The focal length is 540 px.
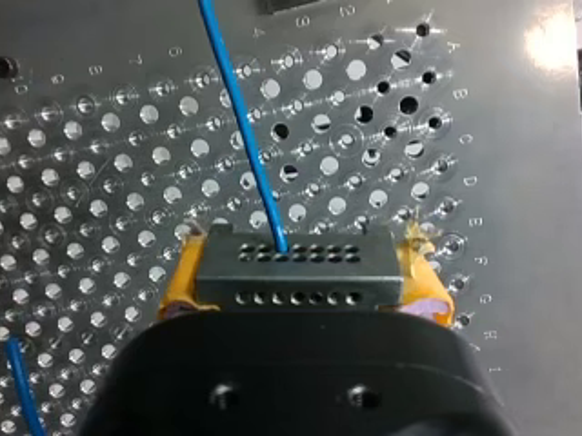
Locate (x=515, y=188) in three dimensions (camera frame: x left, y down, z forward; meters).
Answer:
(-0.104, -0.014, 0.251)

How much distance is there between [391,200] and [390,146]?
2.6 centimetres

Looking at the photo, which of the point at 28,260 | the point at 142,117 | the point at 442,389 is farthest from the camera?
the point at 28,260

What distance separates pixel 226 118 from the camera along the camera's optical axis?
0.851 ft

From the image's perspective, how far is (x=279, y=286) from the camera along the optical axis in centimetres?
11.4

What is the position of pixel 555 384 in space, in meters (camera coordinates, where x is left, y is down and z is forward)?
(-0.135, 0.085, 0.277)

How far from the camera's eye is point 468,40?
0.236 metres

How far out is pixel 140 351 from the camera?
81 mm

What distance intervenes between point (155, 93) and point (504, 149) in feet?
0.539

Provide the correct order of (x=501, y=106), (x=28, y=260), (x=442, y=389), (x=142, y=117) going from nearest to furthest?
(x=442, y=389) < (x=501, y=106) < (x=142, y=117) < (x=28, y=260)

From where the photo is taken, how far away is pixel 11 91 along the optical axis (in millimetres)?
269

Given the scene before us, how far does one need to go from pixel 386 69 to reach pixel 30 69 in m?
0.169

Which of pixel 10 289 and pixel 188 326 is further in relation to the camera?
pixel 10 289

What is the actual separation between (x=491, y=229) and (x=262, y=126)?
0.119 metres

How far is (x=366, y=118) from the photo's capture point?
9.91 inches

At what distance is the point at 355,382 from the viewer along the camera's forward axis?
0.074m

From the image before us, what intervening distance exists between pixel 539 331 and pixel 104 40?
0.827ft

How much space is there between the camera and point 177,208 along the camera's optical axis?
27.6 cm

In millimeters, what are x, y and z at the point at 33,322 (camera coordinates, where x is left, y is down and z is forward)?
(144, 58, 306)

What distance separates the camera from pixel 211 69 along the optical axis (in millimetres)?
254

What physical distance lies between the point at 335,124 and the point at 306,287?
0.500 ft

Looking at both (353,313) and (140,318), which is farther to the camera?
(140,318)

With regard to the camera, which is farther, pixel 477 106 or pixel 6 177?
pixel 6 177
